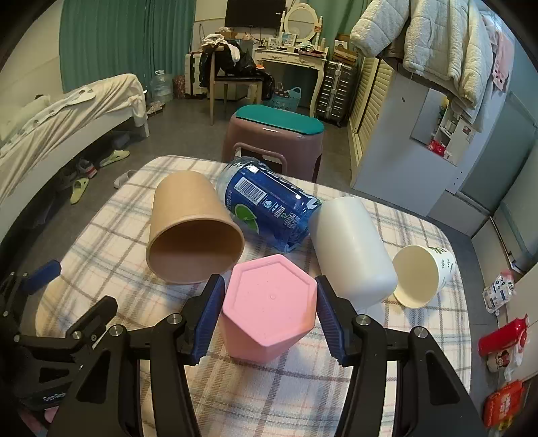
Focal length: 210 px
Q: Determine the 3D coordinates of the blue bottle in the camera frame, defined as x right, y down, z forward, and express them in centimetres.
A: [0.4, -1.6, 19.5]
